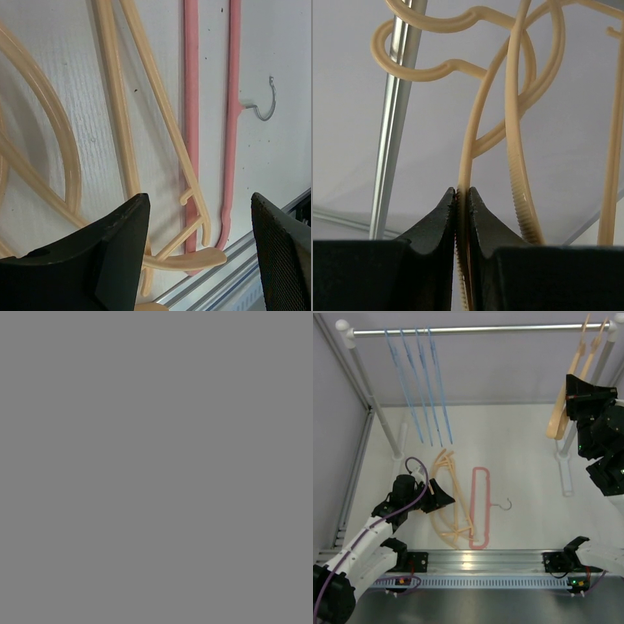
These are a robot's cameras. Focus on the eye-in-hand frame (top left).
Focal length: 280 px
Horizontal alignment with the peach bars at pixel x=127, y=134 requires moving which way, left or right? Left, I think.
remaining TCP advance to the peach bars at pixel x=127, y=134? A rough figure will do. Still 7 centimetres.
